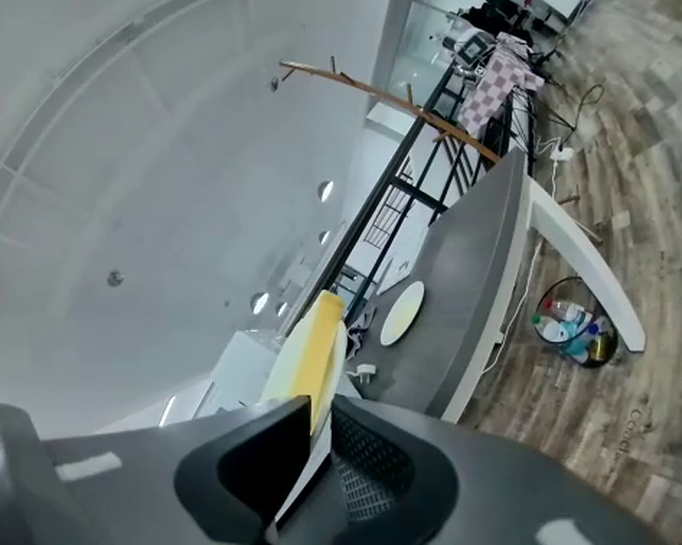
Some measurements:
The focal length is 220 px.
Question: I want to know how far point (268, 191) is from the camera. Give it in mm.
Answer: 4147 mm or so.

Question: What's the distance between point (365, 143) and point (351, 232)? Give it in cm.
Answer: Roughly 462.9 cm in a straight line.

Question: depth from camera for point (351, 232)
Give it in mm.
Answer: Roughly 1195 mm from the viewpoint.

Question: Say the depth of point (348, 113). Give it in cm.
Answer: 394.4 cm from the camera.

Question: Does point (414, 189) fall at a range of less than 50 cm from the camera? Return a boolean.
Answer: False

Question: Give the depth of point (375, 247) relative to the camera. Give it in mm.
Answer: Depth: 6785 mm.

